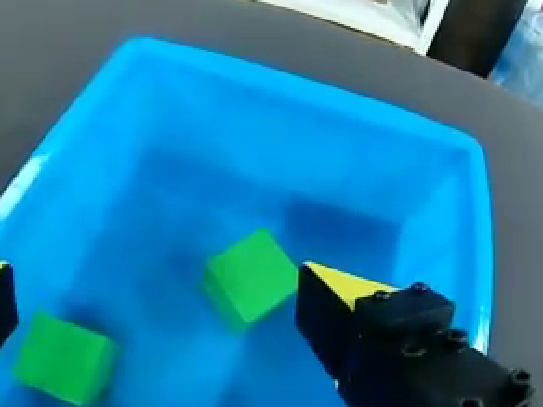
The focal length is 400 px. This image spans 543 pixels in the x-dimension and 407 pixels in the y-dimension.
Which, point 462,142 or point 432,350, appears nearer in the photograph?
point 432,350

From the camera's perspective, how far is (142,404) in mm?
149

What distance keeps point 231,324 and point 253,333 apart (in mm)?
13

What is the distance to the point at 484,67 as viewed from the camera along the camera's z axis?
1.39 m

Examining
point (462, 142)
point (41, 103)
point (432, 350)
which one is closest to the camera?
point (432, 350)

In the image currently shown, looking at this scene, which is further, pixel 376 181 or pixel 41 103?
pixel 41 103

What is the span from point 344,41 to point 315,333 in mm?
253

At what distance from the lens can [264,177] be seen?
0.660 ft

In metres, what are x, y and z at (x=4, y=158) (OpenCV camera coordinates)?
(-0.153, -0.022, 0.190)

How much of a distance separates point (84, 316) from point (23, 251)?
0.05m

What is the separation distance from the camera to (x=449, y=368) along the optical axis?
66mm

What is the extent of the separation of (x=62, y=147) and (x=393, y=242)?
164 millimetres

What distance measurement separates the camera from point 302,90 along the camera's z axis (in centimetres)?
15.9

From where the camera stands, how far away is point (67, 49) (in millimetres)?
241

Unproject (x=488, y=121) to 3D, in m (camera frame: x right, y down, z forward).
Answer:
(0.177, -0.054, 0.277)

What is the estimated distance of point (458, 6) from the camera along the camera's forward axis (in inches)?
47.27

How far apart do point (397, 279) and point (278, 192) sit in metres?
0.08

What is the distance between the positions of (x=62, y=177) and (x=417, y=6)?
1652 millimetres

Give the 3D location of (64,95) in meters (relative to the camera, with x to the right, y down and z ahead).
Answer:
(-0.132, -0.068, 0.220)

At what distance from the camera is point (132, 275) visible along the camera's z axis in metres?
0.17

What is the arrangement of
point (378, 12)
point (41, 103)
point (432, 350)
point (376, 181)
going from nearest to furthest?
point (432, 350) → point (376, 181) → point (41, 103) → point (378, 12)

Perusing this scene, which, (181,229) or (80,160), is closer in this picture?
(80,160)

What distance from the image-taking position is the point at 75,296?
162 mm
